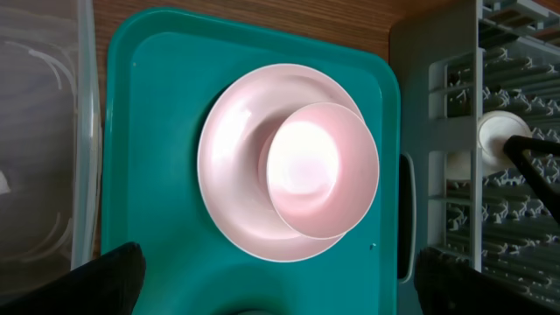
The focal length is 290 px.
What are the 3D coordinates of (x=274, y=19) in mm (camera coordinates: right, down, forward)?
(-7, -139, 285)

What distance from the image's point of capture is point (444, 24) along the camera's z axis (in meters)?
0.297

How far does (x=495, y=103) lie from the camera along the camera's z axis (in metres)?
0.407

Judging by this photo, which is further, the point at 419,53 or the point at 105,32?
the point at 419,53

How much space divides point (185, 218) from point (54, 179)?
3.86 inches

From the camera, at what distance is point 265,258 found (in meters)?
0.254

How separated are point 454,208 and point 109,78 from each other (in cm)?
33.8

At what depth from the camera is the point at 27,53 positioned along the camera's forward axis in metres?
0.198

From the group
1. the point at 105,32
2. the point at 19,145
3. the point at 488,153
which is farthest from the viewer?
the point at 488,153

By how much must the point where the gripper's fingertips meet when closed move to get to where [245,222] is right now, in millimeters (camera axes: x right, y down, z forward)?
(-31, 25, 165)

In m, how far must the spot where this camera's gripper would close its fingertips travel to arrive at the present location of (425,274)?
0.047

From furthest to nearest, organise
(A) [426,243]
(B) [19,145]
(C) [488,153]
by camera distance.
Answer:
1. (A) [426,243]
2. (C) [488,153]
3. (B) [19,145]

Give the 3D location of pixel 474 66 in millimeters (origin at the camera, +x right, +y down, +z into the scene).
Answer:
(186, -88, 270)

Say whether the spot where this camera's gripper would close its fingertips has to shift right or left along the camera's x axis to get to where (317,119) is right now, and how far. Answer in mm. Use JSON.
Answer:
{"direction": "right", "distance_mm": 36}

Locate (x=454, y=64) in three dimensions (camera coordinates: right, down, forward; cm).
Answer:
(17.9, -9.7, 29.0)

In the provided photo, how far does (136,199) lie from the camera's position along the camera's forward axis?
22.8 centimetres

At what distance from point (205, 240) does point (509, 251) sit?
46.2 centimetres

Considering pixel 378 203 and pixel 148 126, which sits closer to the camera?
pixel 148 126

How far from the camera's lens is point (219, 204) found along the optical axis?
246 millimetres

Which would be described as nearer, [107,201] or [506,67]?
[107,201]

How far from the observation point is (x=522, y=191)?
42.1 cm

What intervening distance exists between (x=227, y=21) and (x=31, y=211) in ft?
0.691

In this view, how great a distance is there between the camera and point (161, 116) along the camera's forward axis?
237 millimetres

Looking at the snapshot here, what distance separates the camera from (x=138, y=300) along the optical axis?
0.749 ft

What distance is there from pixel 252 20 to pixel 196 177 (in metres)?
0.159

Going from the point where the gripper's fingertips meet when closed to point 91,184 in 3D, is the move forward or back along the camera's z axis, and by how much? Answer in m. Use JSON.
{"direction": "forward", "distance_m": 0.036}

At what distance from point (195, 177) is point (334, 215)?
0.137 metres
